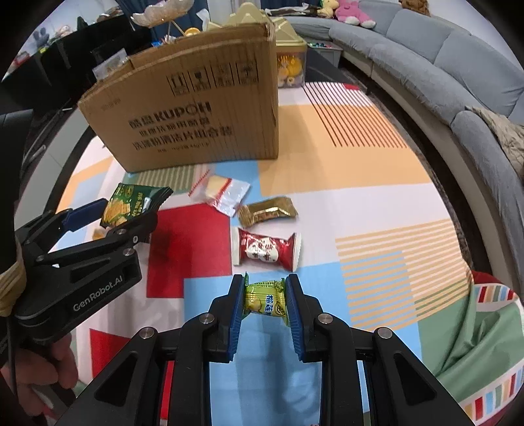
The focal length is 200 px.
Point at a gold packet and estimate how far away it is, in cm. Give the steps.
Position in the image: (253, 213)
Endpoints: (238, 217), (293, 205)
Apparent span = sqrt((293 - 238)**2 + (217 - 205)**2) = 56 px
Real span ~ 5.6 cm
Depth = focal length * real span / apparent span = 200 * 5.6 / 56 = 20.0 cm
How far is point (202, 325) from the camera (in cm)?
6.6
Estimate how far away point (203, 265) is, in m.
0.188
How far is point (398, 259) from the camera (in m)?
0.173
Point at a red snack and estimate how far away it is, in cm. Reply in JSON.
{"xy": [266, 249], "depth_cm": 17.0}
